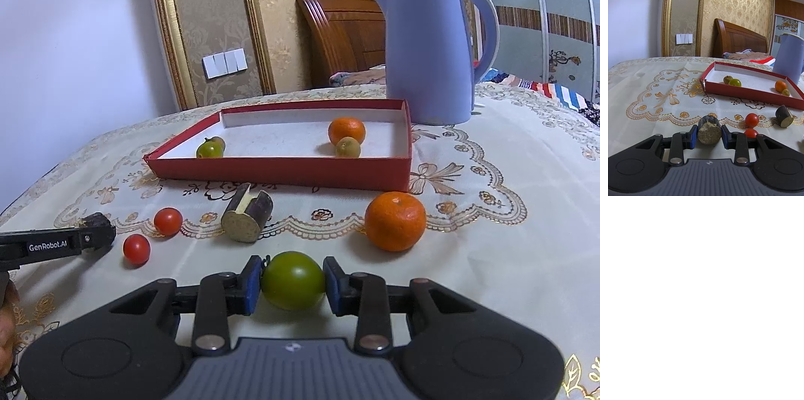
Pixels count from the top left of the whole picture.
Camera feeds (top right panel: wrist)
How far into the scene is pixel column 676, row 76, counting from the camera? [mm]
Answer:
374
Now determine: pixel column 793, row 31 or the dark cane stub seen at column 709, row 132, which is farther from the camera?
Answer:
pixel column 793, row 31
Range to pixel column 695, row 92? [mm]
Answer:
288
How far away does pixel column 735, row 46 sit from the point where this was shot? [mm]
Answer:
1360
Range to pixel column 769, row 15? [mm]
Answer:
1982
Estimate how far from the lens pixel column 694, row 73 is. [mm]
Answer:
403
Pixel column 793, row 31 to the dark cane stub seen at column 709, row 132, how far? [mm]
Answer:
3987
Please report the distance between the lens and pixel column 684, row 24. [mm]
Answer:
833
